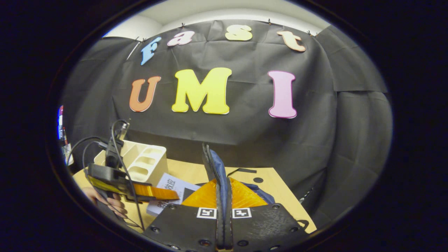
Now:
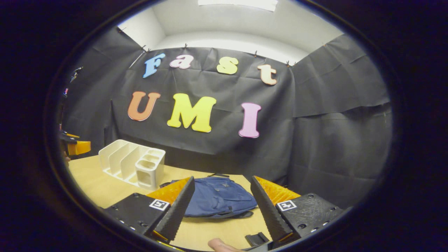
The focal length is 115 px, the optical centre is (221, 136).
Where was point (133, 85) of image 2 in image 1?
[132, 75]
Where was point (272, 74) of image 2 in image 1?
[297, 40]
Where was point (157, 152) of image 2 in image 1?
[156, 150]
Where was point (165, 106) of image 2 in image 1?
[167, 89]
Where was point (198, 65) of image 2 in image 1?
[201, 37]
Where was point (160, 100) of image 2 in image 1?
[161, 83]
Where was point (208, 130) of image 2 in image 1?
[226, 111]
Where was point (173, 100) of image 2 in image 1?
[175, 79]
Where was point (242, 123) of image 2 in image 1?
[272, 99]
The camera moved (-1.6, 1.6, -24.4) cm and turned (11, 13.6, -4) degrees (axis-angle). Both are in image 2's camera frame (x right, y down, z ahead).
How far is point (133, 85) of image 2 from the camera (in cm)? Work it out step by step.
Same point in image 1: (132, 75)
Lens distortion: too large to triangulate
Depth by eye ≈ 74.3 cm
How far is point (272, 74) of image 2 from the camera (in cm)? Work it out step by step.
Same point in image 1: (297, 40)
Lens distortion: too large to triangulate
Depth by eye ≈ 91.6 cm
